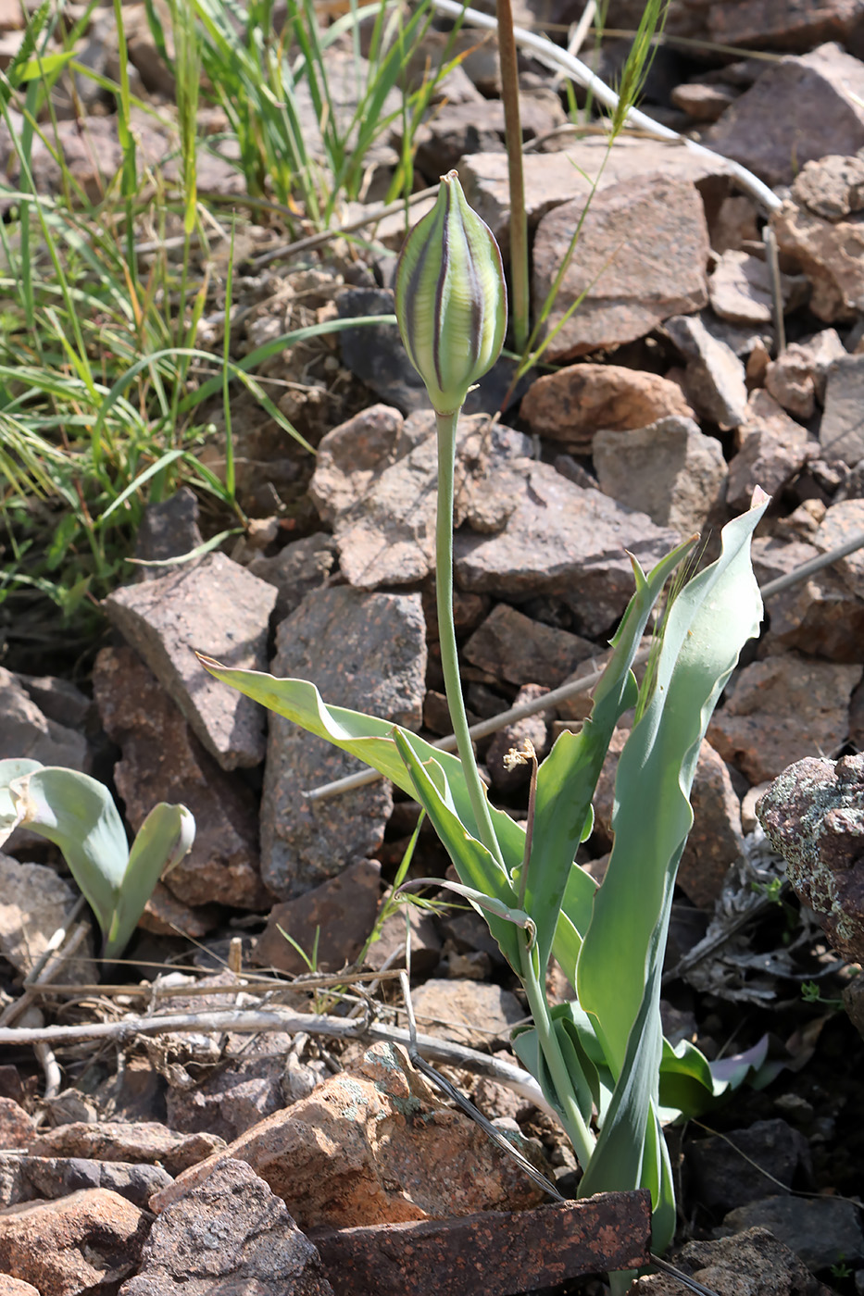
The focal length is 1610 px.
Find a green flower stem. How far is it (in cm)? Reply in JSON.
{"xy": [450, 628], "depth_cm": 36.7}
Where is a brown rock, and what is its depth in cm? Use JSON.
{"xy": [371, 1153], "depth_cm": 40.3}
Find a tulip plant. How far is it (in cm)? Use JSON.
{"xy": [537, 855], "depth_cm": 38.7}
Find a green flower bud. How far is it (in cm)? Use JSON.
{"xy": [450, 298], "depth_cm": 33.5}
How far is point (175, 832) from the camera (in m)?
0.505
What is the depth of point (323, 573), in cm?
59.5
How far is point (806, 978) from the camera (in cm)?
47.5
